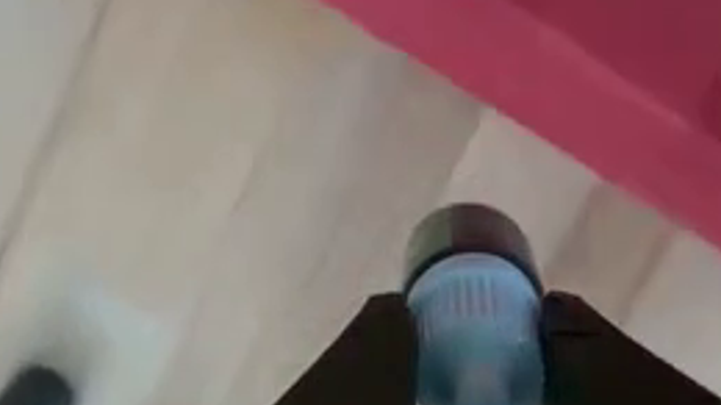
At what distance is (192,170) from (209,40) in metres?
0.032

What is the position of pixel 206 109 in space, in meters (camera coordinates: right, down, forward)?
(-0.036, -0.022, 0.215)

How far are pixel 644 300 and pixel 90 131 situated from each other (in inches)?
5.55

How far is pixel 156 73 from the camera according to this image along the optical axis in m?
0.214

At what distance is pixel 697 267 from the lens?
0.216 meters

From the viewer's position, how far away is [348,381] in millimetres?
81

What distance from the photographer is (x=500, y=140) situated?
8.29 inches

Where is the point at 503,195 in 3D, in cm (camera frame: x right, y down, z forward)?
(3.4, -0.2, 21.5)

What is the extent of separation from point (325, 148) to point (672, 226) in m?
0.085

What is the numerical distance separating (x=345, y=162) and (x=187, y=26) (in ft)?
0.158

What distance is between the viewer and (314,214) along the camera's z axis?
22.1 centimetres

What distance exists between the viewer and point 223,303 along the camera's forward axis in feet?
0.760

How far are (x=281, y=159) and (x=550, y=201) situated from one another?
0.065 meters

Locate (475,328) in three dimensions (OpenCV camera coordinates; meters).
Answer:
(0.012, 0.013, 0.096)

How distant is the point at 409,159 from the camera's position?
0.703 feet

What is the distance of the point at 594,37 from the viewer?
0.200 m

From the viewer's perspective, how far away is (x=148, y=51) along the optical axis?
8.35 inches

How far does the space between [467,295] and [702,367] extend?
150 mm
